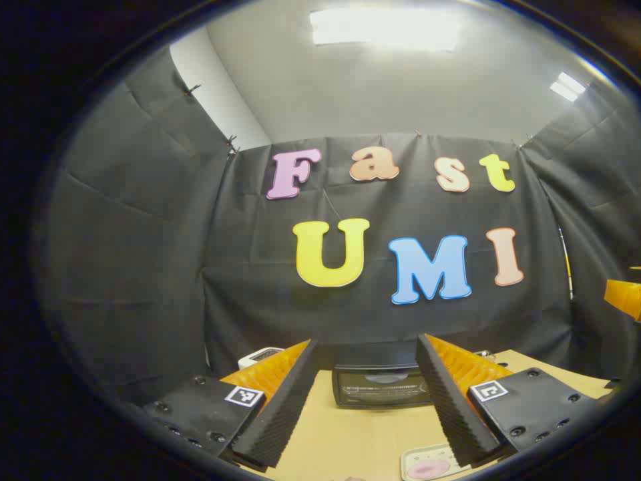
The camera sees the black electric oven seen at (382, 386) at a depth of 46 centimeters.
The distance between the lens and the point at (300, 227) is 101 centimeters.
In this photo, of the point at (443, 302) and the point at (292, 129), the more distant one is the point at (292, 129).
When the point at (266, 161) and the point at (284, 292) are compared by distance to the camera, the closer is the point at (284, 292).
